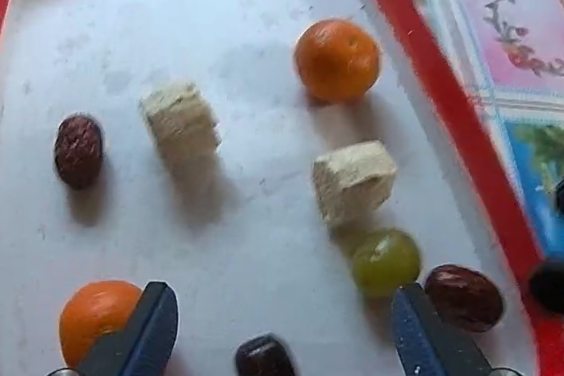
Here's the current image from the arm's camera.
object width the orange seen at column 336, row 58: 3.5 cm
